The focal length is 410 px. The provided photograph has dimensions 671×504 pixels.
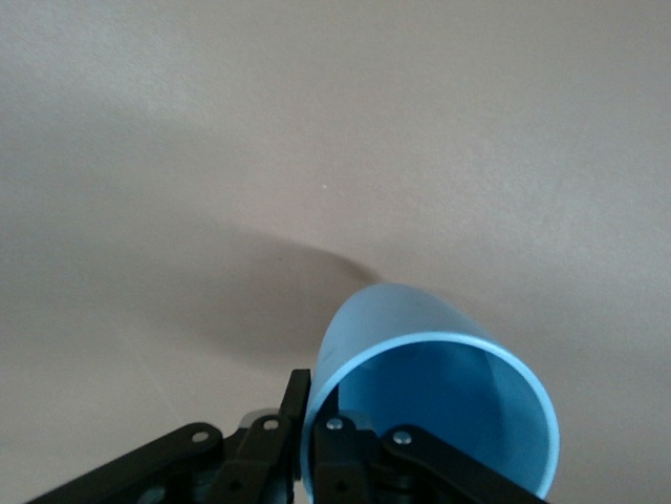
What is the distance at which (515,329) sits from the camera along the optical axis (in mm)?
247

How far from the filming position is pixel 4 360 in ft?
0.787

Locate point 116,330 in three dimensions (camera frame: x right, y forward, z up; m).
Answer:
(-0.131, 0.238, -0.043)

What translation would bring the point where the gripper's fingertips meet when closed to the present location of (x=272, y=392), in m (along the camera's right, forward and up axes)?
(-0.031, 0.086, -0.021)

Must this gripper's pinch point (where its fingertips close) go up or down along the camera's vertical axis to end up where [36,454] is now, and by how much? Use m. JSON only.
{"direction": "down", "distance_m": 0.062}

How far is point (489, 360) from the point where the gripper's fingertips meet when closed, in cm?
7.5

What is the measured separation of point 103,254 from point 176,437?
156mm

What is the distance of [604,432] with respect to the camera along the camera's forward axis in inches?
10.38

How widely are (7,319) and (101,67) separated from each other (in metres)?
0.154

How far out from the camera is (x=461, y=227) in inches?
9.16

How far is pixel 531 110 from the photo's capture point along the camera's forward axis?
0.723 ft

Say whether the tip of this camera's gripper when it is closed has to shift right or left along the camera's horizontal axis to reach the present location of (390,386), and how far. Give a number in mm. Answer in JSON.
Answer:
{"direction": "right", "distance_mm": 37}

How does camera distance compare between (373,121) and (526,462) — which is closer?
(526,462)

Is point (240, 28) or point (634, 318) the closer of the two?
point (240, 28)

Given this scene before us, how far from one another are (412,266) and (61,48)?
0.217 metres

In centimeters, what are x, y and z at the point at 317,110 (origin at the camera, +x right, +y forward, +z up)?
(-1.2, 21.6, 7.8)

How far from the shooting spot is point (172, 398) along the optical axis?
0.249 metres

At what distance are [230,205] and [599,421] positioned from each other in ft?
0.883

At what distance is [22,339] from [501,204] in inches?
11.42

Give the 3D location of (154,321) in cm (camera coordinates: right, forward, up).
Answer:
(-10.8, 23.8, -3.8)

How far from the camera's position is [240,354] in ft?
0.801

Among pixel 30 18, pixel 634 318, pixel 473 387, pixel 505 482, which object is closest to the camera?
pixel 505 482

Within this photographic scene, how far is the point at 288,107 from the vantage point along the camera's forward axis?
0.215 meters

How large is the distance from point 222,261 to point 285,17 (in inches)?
5.26

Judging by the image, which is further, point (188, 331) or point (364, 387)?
point (188, 331)

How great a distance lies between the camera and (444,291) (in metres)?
0.240

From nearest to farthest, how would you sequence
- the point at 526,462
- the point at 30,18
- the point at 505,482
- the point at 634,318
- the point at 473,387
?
the point at 505,482 → the point at 526,462 → the point at 473,387 → the point at 30,18 → the point at 634,318
